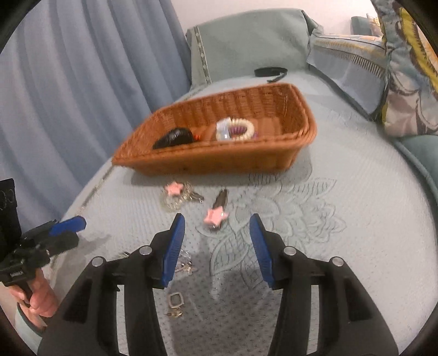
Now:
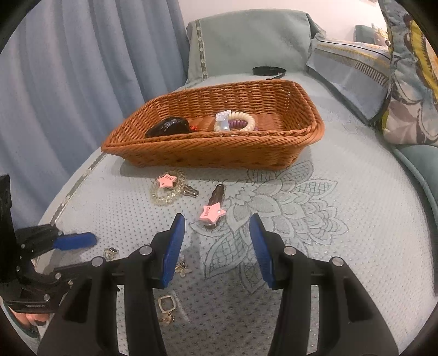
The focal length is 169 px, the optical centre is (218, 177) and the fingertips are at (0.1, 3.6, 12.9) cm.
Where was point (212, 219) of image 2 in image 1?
[215, 222]
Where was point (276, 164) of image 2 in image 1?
[275, 167]
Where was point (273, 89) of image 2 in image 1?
[272, 93]
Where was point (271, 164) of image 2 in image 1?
[270, 167]
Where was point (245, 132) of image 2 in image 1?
[243, 140]
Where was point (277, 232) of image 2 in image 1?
[276, 231]
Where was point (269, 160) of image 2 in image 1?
[267, 163]
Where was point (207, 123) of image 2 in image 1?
[210, 132]
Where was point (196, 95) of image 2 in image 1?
[198, 105]
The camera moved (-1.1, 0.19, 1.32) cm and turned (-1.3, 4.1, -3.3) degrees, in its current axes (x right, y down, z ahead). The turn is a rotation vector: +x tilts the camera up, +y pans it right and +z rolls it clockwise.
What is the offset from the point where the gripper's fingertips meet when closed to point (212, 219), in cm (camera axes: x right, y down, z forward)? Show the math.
Match in image 1: (215, 222)
Lens distortion: small
Without the rotation = (215, 222) rotated by (1.3, -4.1, 3.3) degrees = (200, 218)
Disparity in x = 200 - 212 = -12 px
Pixels from centre = 200 - 218 = -18 px
Depth = (focal length * move right - pixels from centre * move ahead) / disparity = (169 * (-1.1) - (-18) * 1.32) / (-12) = (-185.9 - (-23.76)) / (-12) = -162.14 / (-12) = 13.5 cm
Right of the camera = (x - centre x) * depth / focal length = (212 - 218) * 13.5 / 169 = -0.5 cm
Down from the camera = (y - centre y) * depth / focal length = (219 - 177) * 13.5 / 169 = 3.4 cm
From the fingertips = (right, down, depth) - fingertips = (-0.5, 3.4, 13.5) - (0.1, 3.6, 12.9) = (-0.6, -0.2, 0.6) cm
Between the fingers? maybe
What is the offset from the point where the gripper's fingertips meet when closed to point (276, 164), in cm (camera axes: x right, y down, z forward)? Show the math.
Match in image 1: (275, 167)
Lens distortion: small
Without the rotation = (275, 167) rotated by (1.3, -4.1, 3.3) degrees = (262, 166)
Disparity in x = 262 - 276 = -14 px
Pixels from centre = 262 - 218 = 44 px
Depth = (focal length * move right - pixels from centre * move ahead) / disparity = (169 * (-1.1) - 44 * 1.32) / (-14) = (-185.9 - 58.08) / (-14) = -243.98 / (-14) = 17.4 cm
Right of the camera: about 6.2 cm
Down from the camera: about -1.4 cm
From the fingertips = (right, down, depth) - fingertips = (6.2, -1.4, 17.4) - (0.1, 3.6, 12.9) = (6.1, -5.0, 4.5) cm
Between the fingers? no
